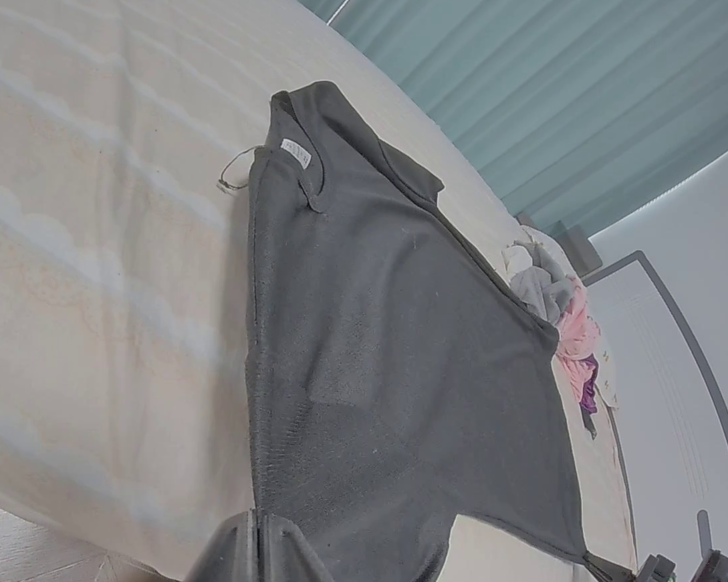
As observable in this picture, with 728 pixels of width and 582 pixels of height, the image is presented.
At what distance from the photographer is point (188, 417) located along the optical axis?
0.117 meters

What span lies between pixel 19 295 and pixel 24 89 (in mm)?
141

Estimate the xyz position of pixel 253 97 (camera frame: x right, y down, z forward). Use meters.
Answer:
(-0.096, -0.191, 0.307)

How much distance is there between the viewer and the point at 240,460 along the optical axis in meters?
0.125

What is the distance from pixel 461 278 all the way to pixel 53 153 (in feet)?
1.274

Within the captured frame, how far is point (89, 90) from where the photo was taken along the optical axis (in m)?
0.160

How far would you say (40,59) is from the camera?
0.140 meters

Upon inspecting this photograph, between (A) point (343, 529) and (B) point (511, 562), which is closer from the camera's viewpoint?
(A) point (343, 529)

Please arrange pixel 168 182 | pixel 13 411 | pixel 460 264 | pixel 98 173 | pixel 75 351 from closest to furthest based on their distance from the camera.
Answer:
pixel 13 411 → pixel 75 351 → pixel 98 173 → pixel 168 182 → pixel 460 264

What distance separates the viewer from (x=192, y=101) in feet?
0.759

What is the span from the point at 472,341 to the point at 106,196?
0.330 meters

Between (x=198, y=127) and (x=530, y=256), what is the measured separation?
2.463ft

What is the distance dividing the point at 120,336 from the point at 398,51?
172.7 cm

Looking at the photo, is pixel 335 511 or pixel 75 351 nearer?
pixel 75 351

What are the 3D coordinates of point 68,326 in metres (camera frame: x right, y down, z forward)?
(-0.107, 0.010, 0.097)

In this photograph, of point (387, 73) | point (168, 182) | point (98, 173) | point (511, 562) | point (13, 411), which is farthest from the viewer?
point (387, 73)

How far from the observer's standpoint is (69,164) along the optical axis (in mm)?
127

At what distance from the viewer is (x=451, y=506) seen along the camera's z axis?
21.4cm

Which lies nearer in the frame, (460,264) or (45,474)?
(45,474)

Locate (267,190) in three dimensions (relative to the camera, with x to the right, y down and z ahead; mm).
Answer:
(-58, -64, 211)

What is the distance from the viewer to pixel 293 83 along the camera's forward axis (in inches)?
16.23

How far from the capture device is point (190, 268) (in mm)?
153

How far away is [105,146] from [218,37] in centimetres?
30.0
